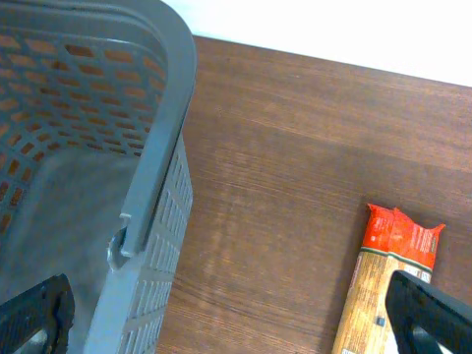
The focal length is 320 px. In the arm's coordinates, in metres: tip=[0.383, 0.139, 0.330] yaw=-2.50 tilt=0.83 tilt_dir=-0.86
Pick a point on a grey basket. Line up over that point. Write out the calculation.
Grey basket: at (50, 77)
Where the gripper would land: (249, 300)
Gap right in the image ≈ -0.188 m
Gap up in the image ≈ 0.199 m
Image right, in the arm's axes = (cos(yaw), sin(yaw)) = (cos(-2.50), sin(-2.50)) = (-0.801, -0.598)
Image up, in the arm's axes = (-sin(yaw), cos(yaw)) = (0.598, -0.801)
Move = gap right × image right + gap up × image up = -0.188 × (-0.801, -0.598) + 0.199 × (0.598, -0.801) = (0.270, -0.047) m
Goal = tip + move = (0.383, 0.139) + (0.270, -0.047) = (0.653, 0.092) m
Length of the move = √(0.270² + (-0.047)²) = 0.274 m
Lined up before moving (within 0.02 m)? 0.274 ≥ 0.02, so no
